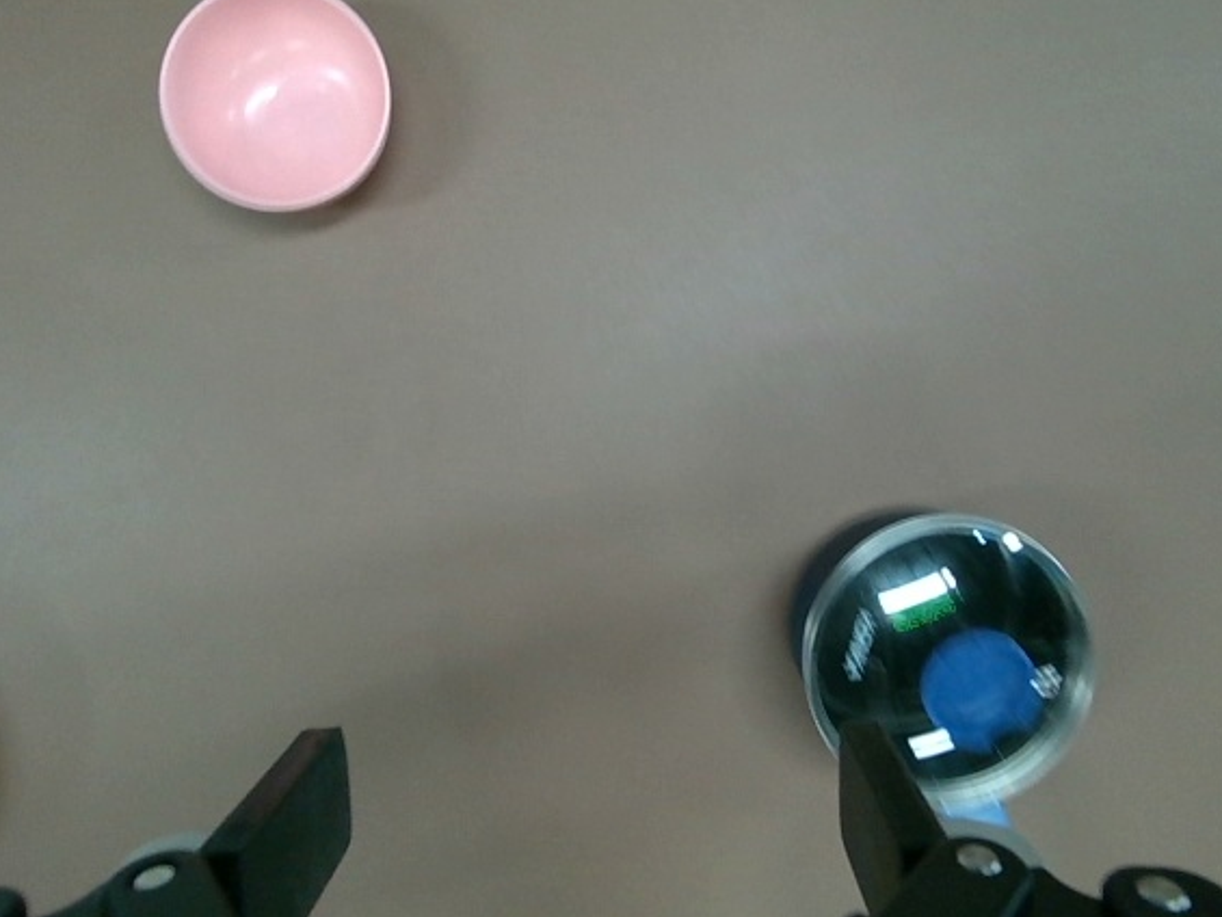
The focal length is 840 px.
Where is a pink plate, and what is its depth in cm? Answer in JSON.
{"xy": [271, 76], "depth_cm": 54.8}
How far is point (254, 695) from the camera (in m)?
0.582
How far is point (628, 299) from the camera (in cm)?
56.8
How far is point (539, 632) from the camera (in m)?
0.579
